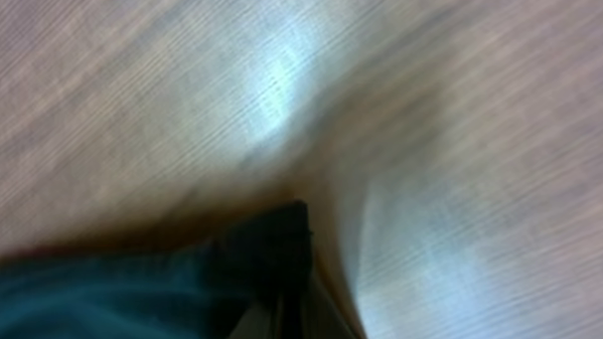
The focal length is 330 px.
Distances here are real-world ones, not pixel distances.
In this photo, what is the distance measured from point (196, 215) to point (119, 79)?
9.2cm

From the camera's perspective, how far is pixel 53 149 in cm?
19.9

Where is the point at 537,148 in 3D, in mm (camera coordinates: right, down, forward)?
(124, -11, 174)

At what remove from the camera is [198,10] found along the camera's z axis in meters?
0.170

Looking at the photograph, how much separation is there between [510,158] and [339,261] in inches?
4.36

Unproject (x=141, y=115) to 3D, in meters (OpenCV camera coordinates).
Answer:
(-0.094, -0.032, 0.188)

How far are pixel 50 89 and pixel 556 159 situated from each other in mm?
288

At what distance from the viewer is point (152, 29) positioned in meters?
0.175

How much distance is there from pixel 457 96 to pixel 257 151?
0.111 metres

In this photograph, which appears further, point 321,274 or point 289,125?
point 321,274

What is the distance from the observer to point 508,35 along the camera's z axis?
16.1cm

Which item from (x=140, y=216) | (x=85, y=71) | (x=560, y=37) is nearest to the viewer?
(x=560, y=37)

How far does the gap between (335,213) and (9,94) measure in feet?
0.695

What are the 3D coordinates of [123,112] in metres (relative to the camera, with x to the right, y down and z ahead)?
(-0.106, -0.034, 0.189)

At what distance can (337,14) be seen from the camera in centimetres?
16.5

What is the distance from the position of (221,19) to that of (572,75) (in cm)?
17.9

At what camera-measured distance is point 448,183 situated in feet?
0.600

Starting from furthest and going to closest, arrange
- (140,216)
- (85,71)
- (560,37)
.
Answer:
(140,216) → (85,71) → (560,37)

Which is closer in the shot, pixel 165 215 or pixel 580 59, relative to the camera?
pixel 580 59

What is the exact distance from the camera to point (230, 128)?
18.6cm

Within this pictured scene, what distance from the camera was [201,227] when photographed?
20.4 centimetres

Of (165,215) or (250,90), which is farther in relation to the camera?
(165,215)

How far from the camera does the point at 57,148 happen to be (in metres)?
0.199
